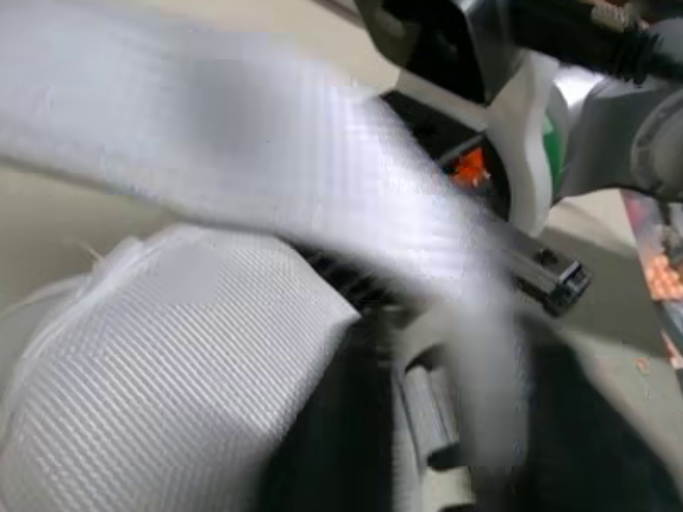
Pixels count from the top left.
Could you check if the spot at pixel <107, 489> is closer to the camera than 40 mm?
No
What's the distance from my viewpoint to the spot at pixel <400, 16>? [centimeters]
16.1
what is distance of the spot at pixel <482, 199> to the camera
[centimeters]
19.0
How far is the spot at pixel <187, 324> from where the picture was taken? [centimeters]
11.6
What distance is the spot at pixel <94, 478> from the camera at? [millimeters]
88
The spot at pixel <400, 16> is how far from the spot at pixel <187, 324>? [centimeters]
9.3
